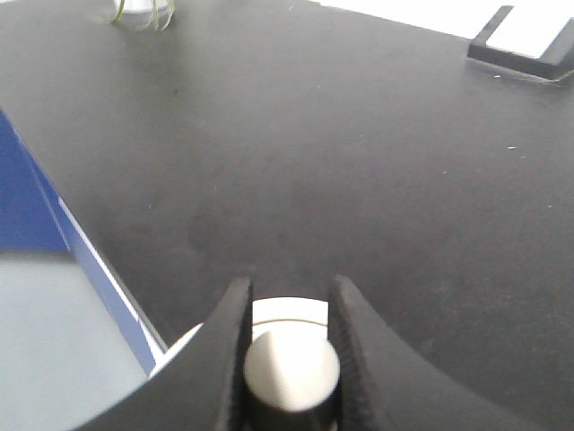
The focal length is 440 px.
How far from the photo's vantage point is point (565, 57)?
2.173 feet

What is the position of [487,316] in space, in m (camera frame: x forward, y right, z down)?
(0.336, 0.151, 0.087)

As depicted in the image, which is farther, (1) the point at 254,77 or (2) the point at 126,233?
(1) the point at 254,77

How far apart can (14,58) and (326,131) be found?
0.66 meters

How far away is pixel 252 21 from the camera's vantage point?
3.310ft

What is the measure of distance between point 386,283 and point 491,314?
0.08 m

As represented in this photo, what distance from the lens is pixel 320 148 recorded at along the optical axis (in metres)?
0.55

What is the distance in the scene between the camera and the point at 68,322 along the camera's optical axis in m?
1.24

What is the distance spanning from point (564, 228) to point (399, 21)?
67.7cm

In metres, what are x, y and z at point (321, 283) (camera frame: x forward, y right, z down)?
(0.371, 0.029, 0.069)

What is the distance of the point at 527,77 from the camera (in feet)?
2.25

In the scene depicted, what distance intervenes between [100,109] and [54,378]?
0.78 m

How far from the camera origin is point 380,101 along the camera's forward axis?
0.65 metres

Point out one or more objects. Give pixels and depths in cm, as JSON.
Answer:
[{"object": "white lid", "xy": [287, 312], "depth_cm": 21.3}]

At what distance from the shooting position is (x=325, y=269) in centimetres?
38.3

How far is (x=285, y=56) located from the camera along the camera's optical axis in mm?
816

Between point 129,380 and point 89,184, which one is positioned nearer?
point 89,184
